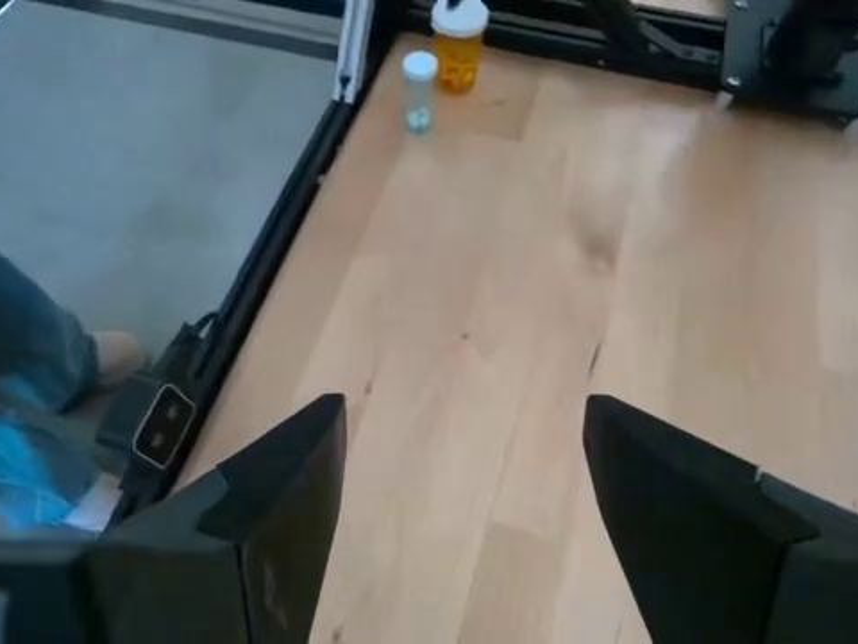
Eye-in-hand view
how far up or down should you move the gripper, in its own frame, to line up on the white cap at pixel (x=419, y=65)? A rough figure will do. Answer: The gripper should go 8 cm up.
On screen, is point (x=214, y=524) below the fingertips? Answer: Yes.
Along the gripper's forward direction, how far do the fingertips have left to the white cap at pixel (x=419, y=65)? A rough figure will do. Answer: Around 38 cm to go.
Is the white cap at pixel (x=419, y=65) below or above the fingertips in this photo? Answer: The white cap at pixel (x=419, y=65) appears above the fingertips in the photo.
